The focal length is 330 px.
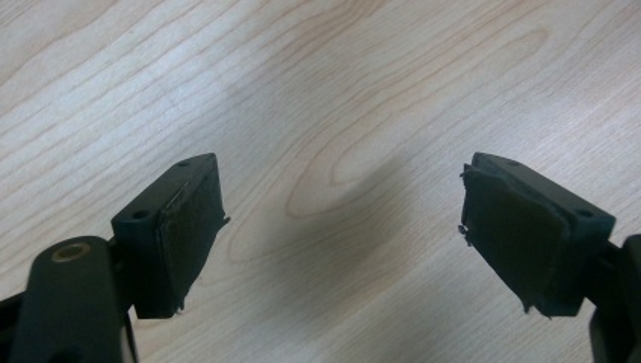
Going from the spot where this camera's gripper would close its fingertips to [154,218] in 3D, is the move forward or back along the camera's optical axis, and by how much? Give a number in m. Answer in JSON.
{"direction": "back", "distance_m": 0.038}

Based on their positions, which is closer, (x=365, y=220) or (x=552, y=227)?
(x=552, y=227)

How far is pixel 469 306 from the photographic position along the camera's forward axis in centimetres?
13.0

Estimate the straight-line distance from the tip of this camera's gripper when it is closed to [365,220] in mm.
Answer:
33

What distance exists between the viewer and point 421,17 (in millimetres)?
132

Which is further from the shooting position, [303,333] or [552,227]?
[303,333]

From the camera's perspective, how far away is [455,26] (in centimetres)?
13.2

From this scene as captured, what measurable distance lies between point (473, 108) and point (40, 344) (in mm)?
143

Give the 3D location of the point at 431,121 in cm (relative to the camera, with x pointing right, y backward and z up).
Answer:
(4.4, -13.1, 2.4)

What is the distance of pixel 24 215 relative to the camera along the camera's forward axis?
0.132m

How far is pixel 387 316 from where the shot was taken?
0.130m

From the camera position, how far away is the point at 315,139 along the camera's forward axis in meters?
0.132

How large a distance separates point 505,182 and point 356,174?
0.059 meters

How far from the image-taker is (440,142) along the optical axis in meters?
0.131

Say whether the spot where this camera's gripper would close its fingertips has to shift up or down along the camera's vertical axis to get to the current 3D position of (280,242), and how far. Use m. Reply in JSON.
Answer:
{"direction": "down", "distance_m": 0.029}

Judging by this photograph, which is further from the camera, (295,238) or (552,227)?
(295,238)

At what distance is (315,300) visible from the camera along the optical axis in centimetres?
13.0

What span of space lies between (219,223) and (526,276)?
0.088m

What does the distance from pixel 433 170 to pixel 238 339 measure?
0.338 ft

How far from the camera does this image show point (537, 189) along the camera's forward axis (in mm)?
75

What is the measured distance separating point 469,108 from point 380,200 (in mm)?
52

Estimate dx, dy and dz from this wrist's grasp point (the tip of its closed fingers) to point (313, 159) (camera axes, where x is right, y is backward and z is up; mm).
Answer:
(-8, -24, 4)

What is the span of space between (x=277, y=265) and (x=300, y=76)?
0.250 feet

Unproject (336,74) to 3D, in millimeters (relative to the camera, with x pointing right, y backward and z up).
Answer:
(6, -132, 43)

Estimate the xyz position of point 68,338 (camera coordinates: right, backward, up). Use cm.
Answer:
(-3.8, -4.9, -2.3)
